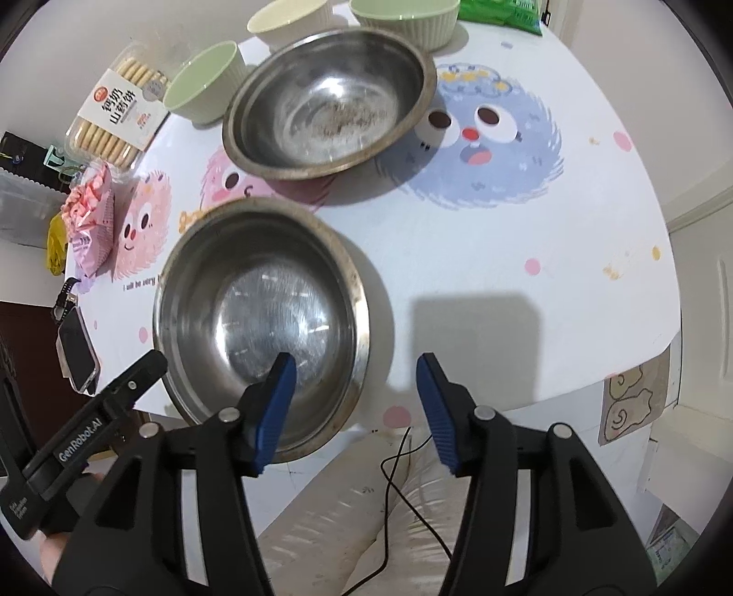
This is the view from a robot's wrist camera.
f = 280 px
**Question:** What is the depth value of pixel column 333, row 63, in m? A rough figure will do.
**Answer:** Estimated at 0.22m.

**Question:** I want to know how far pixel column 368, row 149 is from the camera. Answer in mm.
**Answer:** 161mm.

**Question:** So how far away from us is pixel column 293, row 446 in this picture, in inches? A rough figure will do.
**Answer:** 6in from the camera.

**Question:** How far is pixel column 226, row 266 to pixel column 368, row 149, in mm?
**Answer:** Just about 148mm.

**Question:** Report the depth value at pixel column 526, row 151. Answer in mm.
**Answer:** Maybe 182mm.

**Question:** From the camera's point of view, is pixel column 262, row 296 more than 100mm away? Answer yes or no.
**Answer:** Yes.

